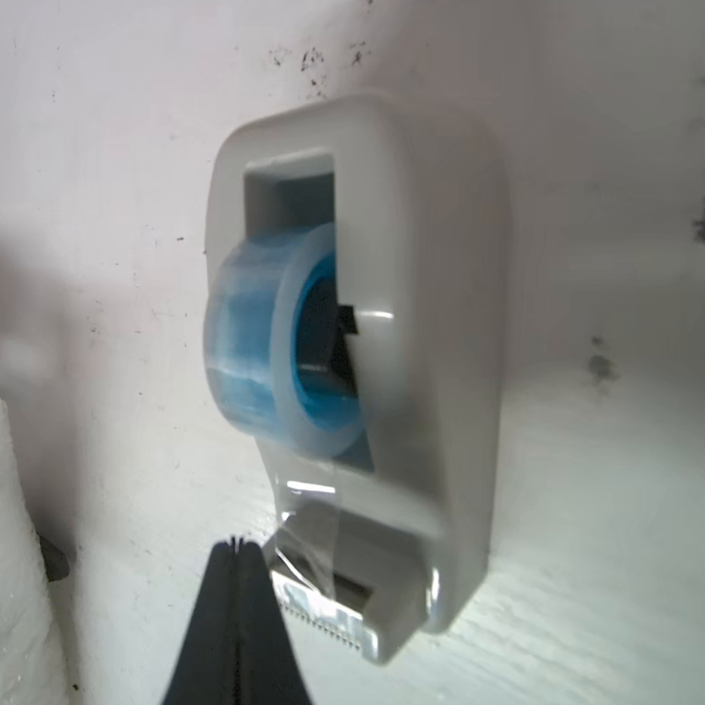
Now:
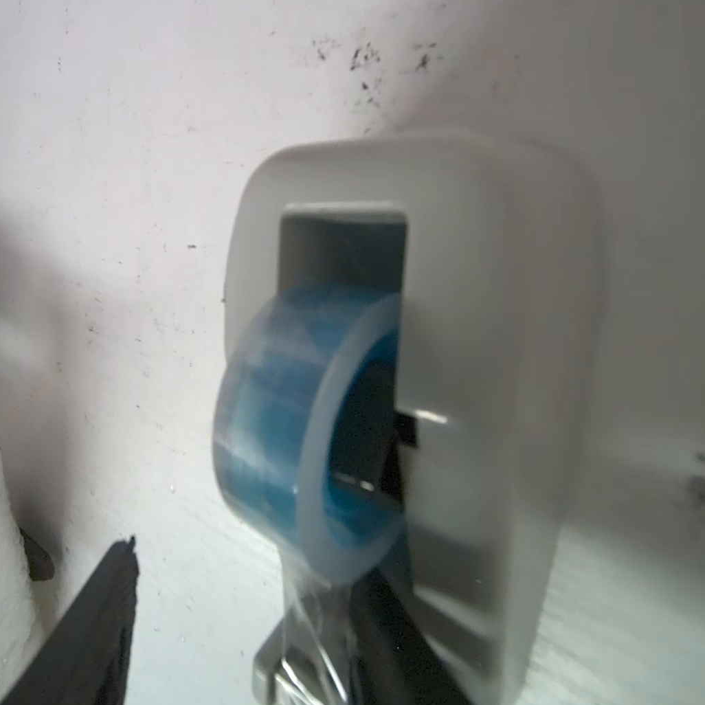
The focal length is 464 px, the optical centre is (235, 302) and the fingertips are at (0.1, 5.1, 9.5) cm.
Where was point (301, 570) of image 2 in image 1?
[289, 452]
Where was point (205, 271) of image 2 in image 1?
[193, 258]
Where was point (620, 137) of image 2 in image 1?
[508, 98]
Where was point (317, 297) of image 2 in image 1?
[276, 235]
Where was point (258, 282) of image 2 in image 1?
[230, 231]
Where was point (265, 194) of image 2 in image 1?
[230, 159]
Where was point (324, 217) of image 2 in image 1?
[276, 172]
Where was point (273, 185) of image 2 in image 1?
[236, 151]
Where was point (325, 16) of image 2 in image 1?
[277, 30]
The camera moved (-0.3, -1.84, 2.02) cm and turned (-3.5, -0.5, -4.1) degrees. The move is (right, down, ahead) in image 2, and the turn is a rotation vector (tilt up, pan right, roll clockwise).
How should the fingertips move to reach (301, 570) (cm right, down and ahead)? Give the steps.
Match in image 1: (289, 452)
Lens distortion: small
With the camera's turn undone = (289, 452) rotated by (3.5, 0.5, 4.1) degrees = (282, 425)
Shift in y = 425 - 570 = -145 px
Pixels from centre = 425 - 302 = 123 px
Depth = (focal length * move down - pixels from centre * move ahead) / shift = (464 * (-1.84) - 123 * 2.02) / (-145) = (-853.76 - 248.46) / (-145) = -1102.22 / (-145) = 7.6 cm
Right of the camera ≈ 1.1 cm
Down from the camera ≈ 4.1 cm
Offset = (right, down, depth) - fingertips = (1.1, 4.1, 7.6) - (0.1, 5.1, 9.5) = (1.0, -1.0, -1.9) cm
Between the fingers? maybe
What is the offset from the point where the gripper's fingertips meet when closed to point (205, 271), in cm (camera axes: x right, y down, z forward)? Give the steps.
Match in image 1: (193, 258)
Lens distortion: small
With the camera's turn undone = (193, 258) rotated by (3.5, 0.5, 4.1) degrees = (201, 226)
Shift in y = 226 - 271 = -45 px
Pixels from centre = 226 - 302 = -76 px
Depth = (focal length * move down - pixels from centre * move ahead) / shift = (464 * (-1.84) - (-76) * 2.02) / (-45) = (-853.76 - (-153.52)) / (-45) = -700.24 / (-45) = 15.6 cm
Right of the camera = (x - centre x) * depth / focal length = (205 - 235) * 15.6 / 464 = -1.0 cm
Down from the camera = (y - centre y) * depth / focal length = (271 - 302) * 15.6 / 464 = -1.0 cm
Offset = (right, down, depth) - fingertips = (-1.0, -1.0, 15.6) - (0.1, 5.1, 9.5) = (-1.1, -6.1, 6.1) cm
Between the fingers? no
